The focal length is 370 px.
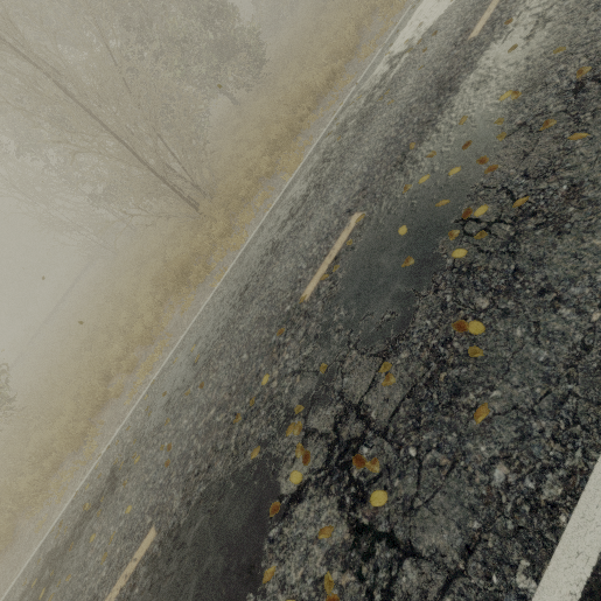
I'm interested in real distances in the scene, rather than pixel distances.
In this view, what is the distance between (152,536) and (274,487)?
7.07 ft

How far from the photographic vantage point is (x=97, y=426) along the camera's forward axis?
9.32 metres

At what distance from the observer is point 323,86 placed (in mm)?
11058

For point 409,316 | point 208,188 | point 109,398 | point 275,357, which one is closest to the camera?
point 409,316

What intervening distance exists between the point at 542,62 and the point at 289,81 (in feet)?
42.5

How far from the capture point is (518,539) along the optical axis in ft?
7.40

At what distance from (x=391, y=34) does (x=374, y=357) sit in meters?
9.24

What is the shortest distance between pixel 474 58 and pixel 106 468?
9226 mm

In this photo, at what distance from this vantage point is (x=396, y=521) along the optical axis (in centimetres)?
277

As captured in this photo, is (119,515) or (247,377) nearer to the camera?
(247,377)

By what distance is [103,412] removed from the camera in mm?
9588

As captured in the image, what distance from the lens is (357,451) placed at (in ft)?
10.8

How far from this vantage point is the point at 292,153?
9734 mm

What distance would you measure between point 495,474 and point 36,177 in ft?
78.2

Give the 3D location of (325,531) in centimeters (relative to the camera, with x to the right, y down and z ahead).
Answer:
(20, 190, 309)

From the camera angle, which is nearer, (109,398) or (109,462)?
(109,462)

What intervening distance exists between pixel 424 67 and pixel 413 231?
411 cm

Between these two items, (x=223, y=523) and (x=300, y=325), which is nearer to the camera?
(x=223, y=523)

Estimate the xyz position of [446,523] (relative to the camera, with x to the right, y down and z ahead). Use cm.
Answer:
(98, 151, 255)

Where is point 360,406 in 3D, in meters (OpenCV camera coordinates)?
(0.56, 1.00, 3.53)

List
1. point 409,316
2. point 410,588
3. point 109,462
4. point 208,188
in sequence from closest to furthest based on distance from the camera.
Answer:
point 410,588 < point 409,316 < point 109,462 < point 208,188

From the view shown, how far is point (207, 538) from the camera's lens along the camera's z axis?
3.97 meters

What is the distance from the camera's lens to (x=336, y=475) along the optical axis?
10.9ft
